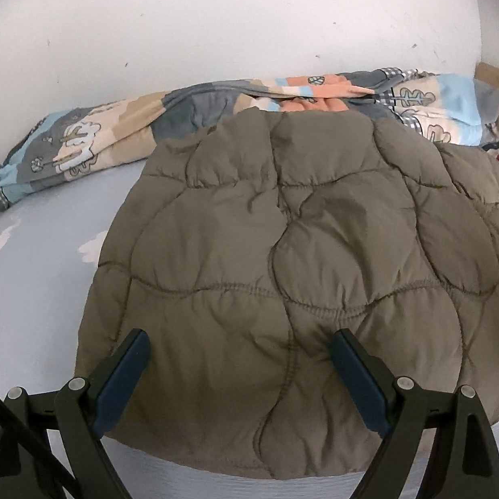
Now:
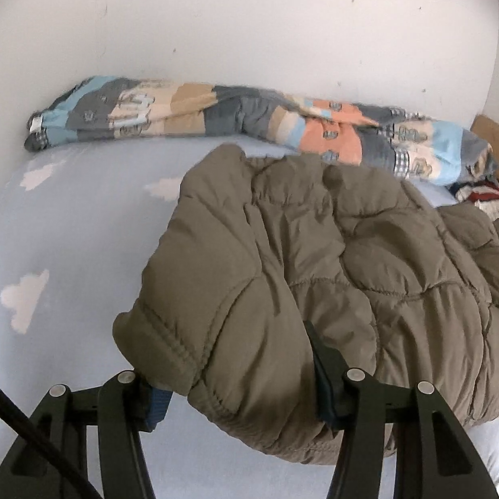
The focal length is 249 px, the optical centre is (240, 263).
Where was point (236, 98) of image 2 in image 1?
[187, 99]
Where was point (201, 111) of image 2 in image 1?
[148, 126]
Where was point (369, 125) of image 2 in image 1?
[363, 94]
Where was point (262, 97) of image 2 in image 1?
[218, 89]
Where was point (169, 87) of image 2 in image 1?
[118, 108]
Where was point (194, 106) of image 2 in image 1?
[140, 123]
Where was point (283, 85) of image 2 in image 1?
[254, 71]
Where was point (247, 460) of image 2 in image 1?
out of view
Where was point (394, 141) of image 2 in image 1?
[398, 109]
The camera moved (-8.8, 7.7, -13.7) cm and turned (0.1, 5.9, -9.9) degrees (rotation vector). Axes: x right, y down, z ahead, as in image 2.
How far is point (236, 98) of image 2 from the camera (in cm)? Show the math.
In image 1: (187, 99)
Lens distortion: too large to triangulate
Depth ≈ 57.5 cm
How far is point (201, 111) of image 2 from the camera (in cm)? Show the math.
In image 1: (148, 126)
Lens distortion: too large to triangulate
Depth ≈ 58.2 cm
